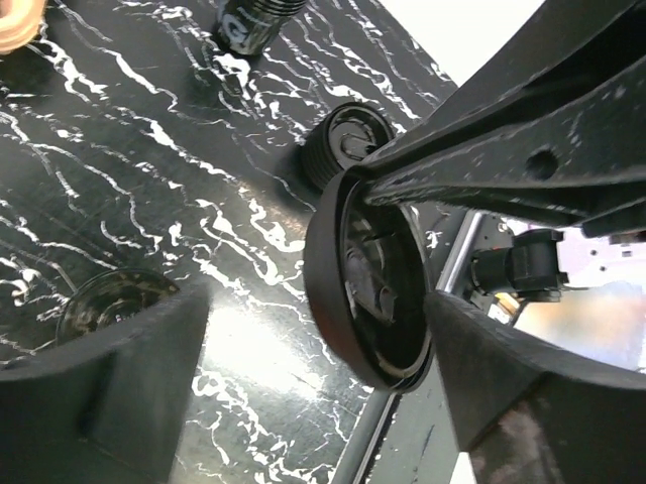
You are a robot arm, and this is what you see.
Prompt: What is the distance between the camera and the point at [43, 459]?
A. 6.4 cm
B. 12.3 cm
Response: A

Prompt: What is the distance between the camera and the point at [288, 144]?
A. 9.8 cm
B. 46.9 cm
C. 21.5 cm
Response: B

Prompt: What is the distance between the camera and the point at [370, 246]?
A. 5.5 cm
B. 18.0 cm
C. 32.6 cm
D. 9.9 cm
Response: B

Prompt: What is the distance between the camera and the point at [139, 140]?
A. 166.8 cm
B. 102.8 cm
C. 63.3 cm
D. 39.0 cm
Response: D

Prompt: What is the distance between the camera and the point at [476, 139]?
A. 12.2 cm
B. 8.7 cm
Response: A

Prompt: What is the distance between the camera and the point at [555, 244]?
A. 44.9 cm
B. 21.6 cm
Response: A

